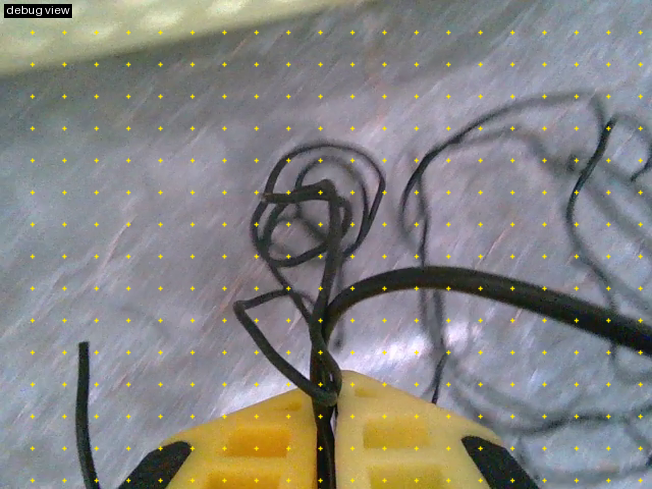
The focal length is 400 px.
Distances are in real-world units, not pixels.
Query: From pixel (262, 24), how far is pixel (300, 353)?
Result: ~98 mm
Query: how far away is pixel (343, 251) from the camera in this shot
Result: ~124 mm
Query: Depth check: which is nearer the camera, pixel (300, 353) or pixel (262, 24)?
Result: Pixel (262, 24)
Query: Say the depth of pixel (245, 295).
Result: ~123 mm
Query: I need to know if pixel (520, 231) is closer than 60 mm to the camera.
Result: No
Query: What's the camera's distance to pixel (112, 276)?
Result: ~118 mm
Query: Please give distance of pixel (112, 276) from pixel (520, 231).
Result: ~127 mm
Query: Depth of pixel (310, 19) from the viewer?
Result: ~109 mm
